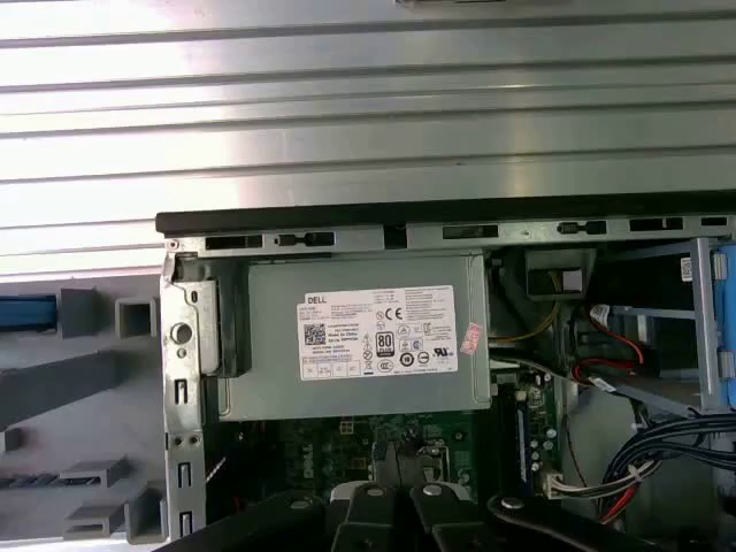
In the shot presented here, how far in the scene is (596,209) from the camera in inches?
8.51

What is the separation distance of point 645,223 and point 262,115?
300 mm

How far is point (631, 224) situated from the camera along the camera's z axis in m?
0.219

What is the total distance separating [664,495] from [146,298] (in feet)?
1.468

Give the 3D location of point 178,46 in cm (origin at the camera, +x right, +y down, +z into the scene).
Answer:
(-16.1, -19.9, 38.3)

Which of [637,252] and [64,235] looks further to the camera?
[64,235]

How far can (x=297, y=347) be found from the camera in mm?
221

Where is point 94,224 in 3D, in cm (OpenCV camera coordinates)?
(-22.9, -4.7, 37.8)

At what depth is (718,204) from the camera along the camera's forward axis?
21.8cm

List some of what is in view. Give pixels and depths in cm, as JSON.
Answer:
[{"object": "grey box", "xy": [368, 334], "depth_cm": 22.3}]

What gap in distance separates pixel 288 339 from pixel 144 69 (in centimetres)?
30.3

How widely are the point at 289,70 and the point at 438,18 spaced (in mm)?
136

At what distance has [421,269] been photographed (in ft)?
0.733

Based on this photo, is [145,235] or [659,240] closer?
[659,240]

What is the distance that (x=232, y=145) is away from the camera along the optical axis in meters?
0.382

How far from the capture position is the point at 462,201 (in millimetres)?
214

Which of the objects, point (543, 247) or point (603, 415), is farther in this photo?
point (603, 415)

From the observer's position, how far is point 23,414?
26.1 centimetres
